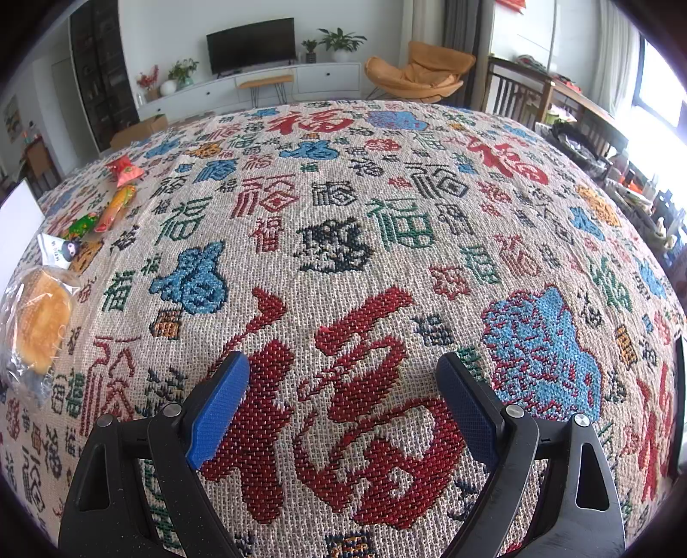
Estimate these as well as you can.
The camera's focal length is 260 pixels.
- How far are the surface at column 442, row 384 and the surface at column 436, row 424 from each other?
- about 1.9 centimeters
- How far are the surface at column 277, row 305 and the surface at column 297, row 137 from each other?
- about 23.4 centimeters
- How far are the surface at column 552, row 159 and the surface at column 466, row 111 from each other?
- about 20.2 centimeters
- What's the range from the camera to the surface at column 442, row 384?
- about 10.1 centimeters
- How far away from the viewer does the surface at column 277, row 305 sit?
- about 13.7 centimeters
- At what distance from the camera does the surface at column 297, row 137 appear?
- about 27.8 centimeters
